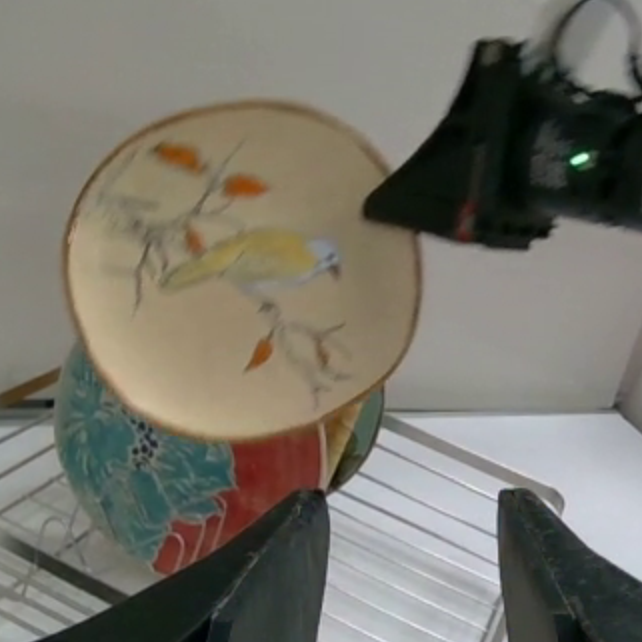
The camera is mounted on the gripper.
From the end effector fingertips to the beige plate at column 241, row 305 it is 12 inches.
